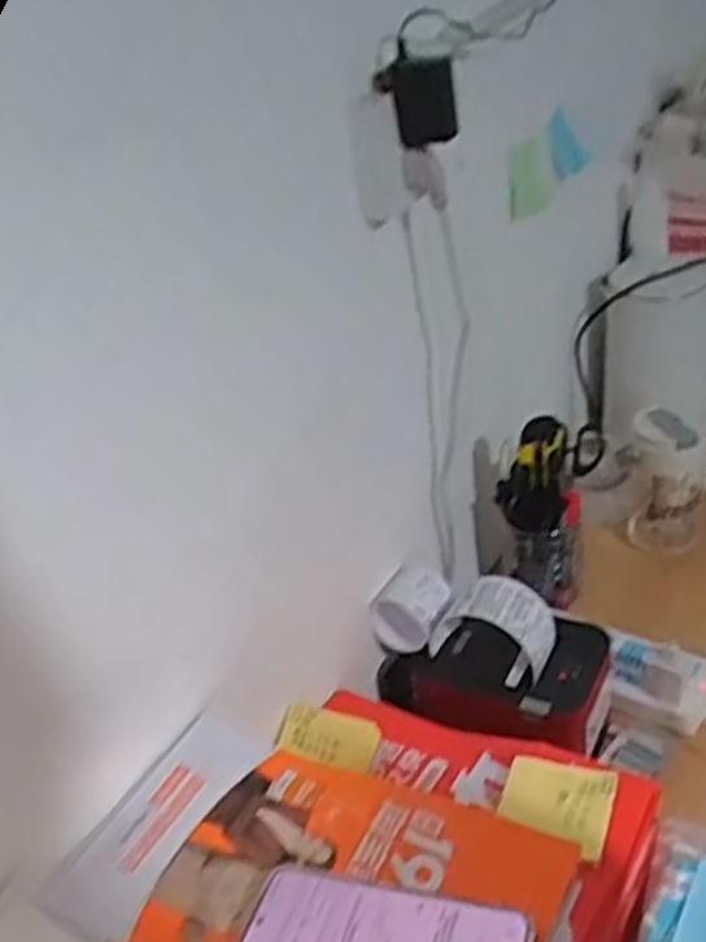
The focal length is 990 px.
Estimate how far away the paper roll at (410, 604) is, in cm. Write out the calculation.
Edge pixels: (431, 568), (384, 649)
True size: about 8.6 cm
Size in the image = sqrt((431 - 384)^2 + (649 - 568)^2) = 94 px
Distance = focal length * true size / size in the image = 990 * 8.6 / 94 = 90.6 cm
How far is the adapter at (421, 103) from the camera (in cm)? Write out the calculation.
Edge pixels: (421, 59), (421, 149)
True size: about 7.1 cm
Size in the image = 149 - 59 = 90 px
Distance = focal length * true size / size in the image = 990 * 7.1 / 90 = 78.1 cm
